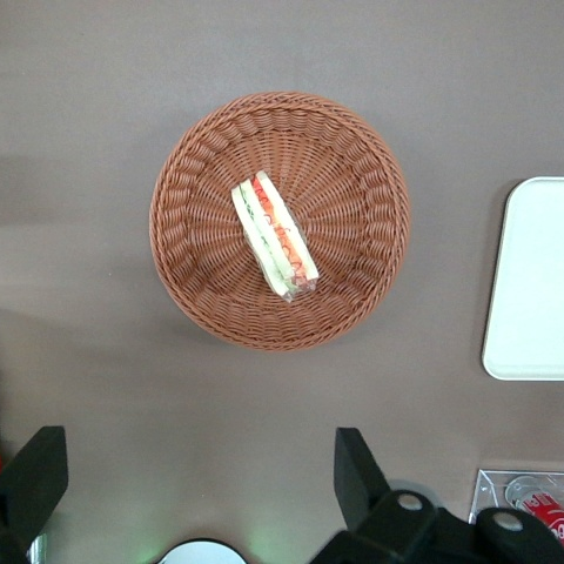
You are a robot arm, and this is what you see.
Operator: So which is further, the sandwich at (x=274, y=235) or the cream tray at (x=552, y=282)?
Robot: The cream tray.
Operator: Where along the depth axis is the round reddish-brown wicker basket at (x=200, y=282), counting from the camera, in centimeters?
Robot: About 56.7 centimeters.
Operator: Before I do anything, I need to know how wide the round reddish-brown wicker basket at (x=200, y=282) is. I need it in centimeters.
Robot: About 29.0 centimeters.
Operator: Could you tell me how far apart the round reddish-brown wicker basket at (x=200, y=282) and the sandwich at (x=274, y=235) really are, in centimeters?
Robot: About 13.2 centimeters.
